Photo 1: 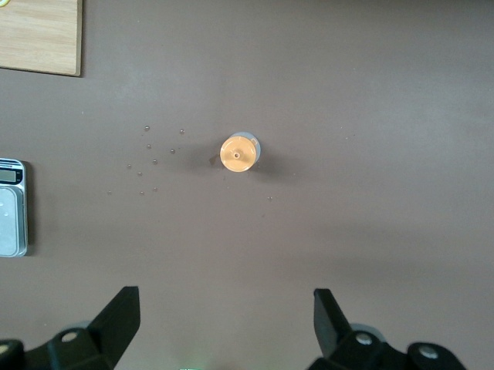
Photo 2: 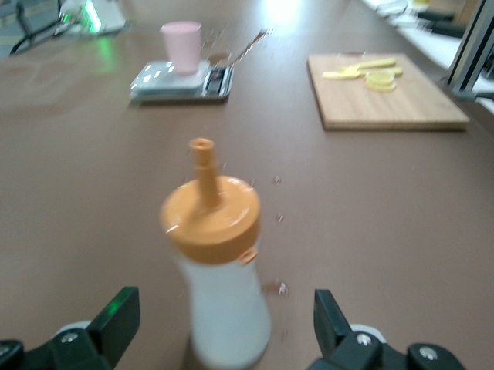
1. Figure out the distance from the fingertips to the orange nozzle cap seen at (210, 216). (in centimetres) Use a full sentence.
From the fingertips, the distance to the orange nozzle cap seen at (210, 216) comes to 4.6 cm.
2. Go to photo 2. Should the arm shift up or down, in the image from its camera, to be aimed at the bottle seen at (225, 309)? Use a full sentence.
To aim directly at the bottle seen at (225, 309), the end effector must shift, in its own camera frame, down.
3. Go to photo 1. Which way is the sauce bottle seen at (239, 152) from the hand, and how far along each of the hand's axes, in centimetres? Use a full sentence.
Expressed in the hand's own frame, the displacement to the sauce bottle seen at (239, 152) is 0.0 cm right, 7.7 cm up and 27.5 cm forward.
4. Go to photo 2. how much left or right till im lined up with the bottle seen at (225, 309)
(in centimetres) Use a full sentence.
The left/right gap between the gripper fingers and the bottle seen at (225, 309) measures 0.4 cm left.
